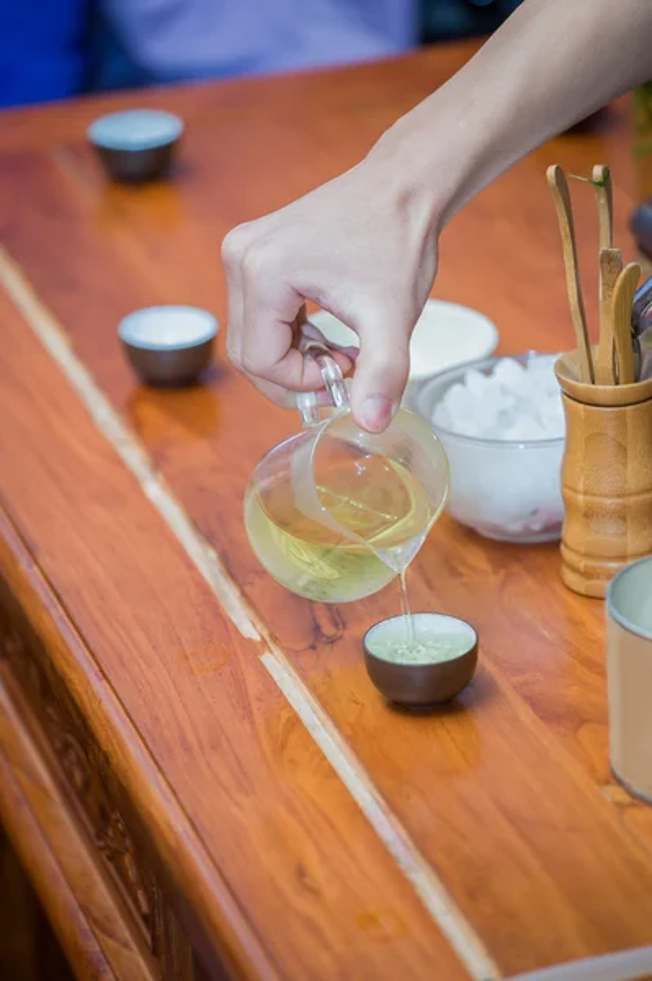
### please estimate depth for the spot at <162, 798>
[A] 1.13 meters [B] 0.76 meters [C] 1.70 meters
A

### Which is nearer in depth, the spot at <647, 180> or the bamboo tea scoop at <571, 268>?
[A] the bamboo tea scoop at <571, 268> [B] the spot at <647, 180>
A

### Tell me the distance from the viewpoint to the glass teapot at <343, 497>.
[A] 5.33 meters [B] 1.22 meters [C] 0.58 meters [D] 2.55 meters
B

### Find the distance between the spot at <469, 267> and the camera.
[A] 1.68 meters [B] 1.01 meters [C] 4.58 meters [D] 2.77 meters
A

